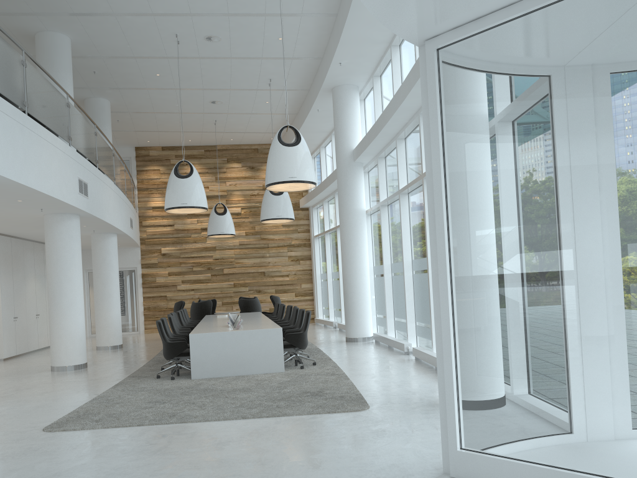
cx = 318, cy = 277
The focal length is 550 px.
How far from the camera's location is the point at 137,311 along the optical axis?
65.0 ft

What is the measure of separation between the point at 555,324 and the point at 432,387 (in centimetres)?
397

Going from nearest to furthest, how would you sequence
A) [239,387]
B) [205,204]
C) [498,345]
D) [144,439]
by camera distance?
[498,345] < [144,439] < [239,387] < [205,204]

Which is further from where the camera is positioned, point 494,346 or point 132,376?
point 132,376

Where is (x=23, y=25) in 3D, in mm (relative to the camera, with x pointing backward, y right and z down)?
(-10611, -5678, -4833)

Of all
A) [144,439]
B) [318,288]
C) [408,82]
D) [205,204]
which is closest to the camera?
[144,439]

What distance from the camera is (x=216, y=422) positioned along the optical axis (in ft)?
19.4

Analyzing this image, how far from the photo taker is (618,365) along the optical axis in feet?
10.3

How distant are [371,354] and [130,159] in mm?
13283

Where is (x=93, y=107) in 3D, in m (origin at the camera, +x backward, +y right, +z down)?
(-14.61, -5.96, -4.48)

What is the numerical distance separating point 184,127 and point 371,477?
15865 mm

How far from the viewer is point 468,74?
376cm

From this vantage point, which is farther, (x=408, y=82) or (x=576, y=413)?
(x=408, y=82)

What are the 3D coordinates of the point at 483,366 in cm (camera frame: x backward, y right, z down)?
(-375, 112, 61)

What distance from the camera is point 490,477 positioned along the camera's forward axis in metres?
3.70

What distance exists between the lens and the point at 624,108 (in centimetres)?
308

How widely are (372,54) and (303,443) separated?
9.06m

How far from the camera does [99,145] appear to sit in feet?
40.7

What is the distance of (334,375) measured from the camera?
8.45 metres

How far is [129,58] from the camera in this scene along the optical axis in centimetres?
1236

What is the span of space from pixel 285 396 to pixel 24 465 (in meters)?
3.10

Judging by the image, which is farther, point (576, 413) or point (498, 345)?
point (498, 345)

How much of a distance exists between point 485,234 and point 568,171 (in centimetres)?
65
